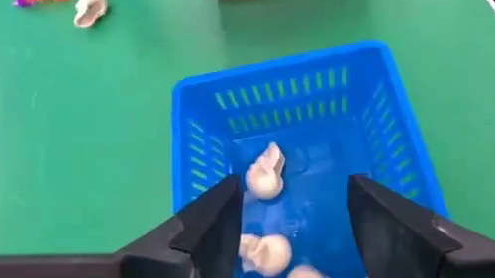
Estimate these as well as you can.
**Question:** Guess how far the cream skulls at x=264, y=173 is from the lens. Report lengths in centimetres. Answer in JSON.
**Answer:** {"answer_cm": 17.9}

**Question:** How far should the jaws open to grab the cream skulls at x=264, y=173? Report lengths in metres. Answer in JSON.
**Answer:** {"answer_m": 0.028}

